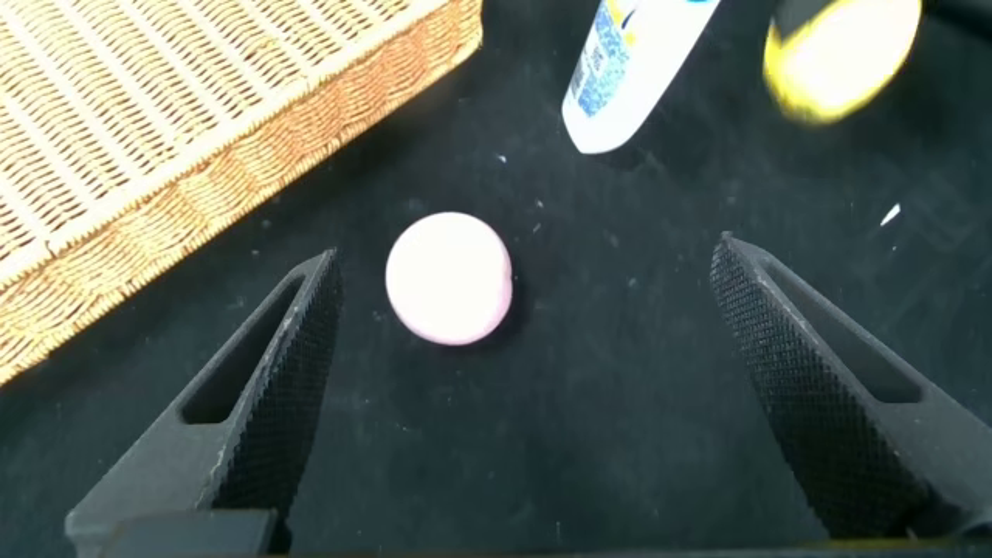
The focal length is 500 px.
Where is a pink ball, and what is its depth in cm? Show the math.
Location: (450, 275)
Edge pixels: (449, 213), (449, 344)
Size in pixels = 344 - 213 = 131 px
True size ≈ 6.7 cm
Depth = focal length * true size / size in pixels = 500 * 6.7 / 131 = 25.6 cm
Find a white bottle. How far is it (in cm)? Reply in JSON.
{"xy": [628, 70], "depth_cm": 24.6}
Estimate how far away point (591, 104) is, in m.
0.291
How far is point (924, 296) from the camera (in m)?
0.317
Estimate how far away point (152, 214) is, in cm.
23.5
